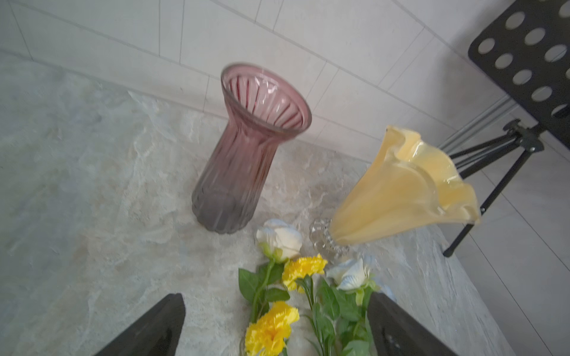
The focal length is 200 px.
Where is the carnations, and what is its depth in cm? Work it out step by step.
Position in the image: (271, 326)
Endpoints: (255, 323), (286, 339)
Size in the image = √((286 − 255)² + (339 − 323)²) = 35 px
True size ≈ 4.2 cm
Depth = focal length × true size / size in the image = 200 × 4.2 / 35 = 24.0 cm
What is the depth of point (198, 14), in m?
0.373
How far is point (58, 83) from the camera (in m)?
0.353
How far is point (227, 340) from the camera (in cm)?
25.2
